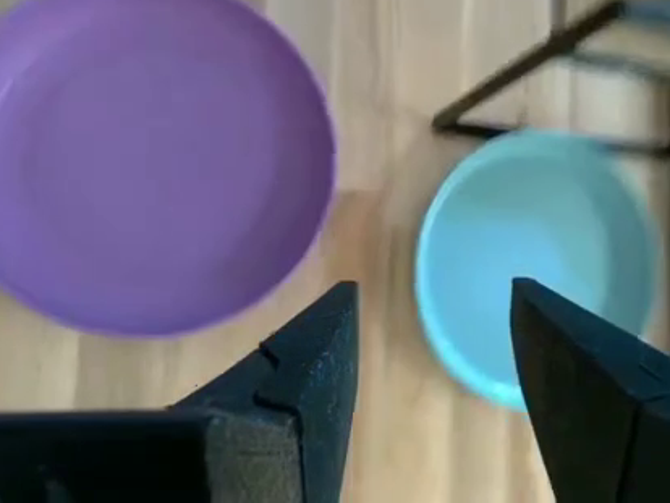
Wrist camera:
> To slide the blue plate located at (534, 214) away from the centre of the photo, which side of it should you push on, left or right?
Left.
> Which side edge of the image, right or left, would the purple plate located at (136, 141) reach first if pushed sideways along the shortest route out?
Left.
